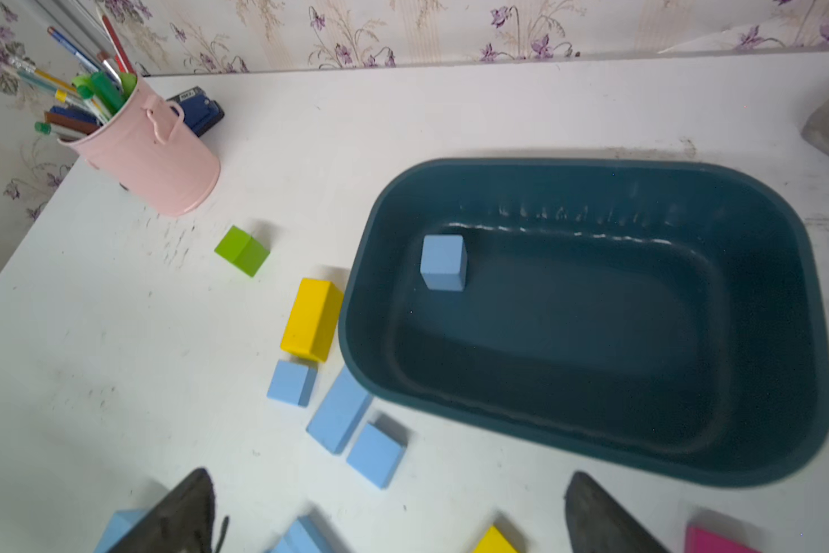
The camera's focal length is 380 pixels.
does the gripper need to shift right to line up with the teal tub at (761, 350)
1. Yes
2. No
1.
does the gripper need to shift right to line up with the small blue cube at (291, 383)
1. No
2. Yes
1.
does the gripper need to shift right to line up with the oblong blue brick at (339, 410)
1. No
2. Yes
1.
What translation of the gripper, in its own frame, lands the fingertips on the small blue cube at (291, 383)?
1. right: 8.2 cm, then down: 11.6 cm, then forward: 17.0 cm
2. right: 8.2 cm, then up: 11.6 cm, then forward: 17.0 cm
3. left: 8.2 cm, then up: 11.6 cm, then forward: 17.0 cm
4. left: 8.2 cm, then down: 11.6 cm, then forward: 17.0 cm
4.
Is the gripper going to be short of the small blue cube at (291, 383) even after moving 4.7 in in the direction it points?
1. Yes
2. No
1.
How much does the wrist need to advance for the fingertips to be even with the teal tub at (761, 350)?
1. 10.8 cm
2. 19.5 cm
1.
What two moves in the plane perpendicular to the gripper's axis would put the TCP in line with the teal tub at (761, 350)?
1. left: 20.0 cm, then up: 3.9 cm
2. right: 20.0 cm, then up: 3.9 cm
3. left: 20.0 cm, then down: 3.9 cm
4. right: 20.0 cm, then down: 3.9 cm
4.
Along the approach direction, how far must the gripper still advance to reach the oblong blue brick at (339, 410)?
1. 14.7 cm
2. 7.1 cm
1.
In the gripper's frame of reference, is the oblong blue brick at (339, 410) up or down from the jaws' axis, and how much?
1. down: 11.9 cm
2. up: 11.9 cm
1.
